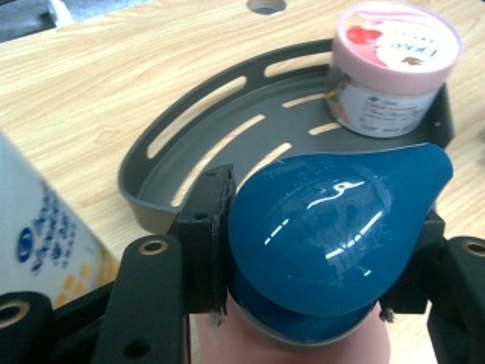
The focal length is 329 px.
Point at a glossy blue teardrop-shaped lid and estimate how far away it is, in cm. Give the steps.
Pixel: (331, 228)
Edges: (231, 242), (420, 227)
Size in pixels = √((420 − 231)² + (242 − 227)²) = 190 px
True size ≈ 4.5 cm
Depth = focal length × true size ÷ size in pixels = 329 × 4.5 ÷ 190 = 7.8 cm
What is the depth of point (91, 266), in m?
0.139
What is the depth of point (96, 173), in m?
0.259
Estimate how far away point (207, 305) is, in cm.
8.0
